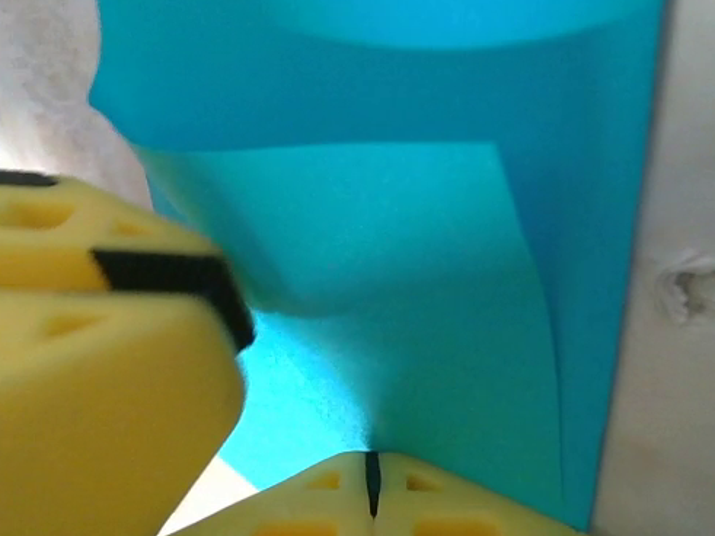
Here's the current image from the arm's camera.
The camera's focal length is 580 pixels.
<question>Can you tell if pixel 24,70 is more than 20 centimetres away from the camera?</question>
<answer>No.</answer>
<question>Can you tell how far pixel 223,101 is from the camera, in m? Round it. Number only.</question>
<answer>0.09</answer>
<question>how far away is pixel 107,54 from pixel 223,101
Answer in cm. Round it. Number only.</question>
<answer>4</answer>
